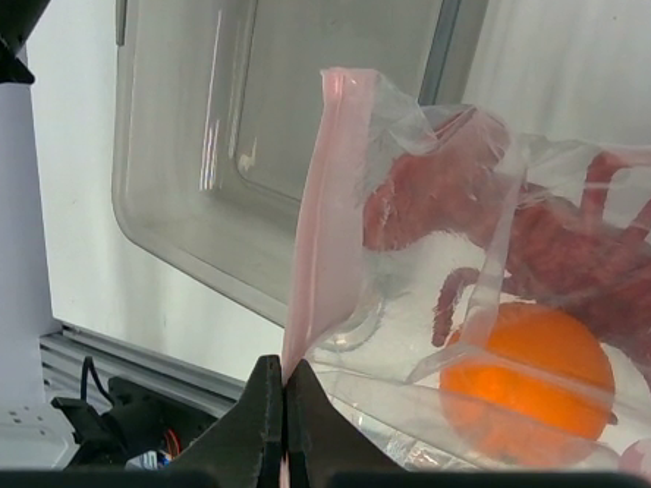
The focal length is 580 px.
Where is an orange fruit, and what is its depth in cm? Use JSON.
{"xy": [535, 336], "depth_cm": 26.6}
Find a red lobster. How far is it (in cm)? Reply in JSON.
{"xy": [576, 264], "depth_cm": 28.9}
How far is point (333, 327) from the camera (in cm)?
15.3
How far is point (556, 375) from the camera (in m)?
0.255
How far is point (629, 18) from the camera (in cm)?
32.0
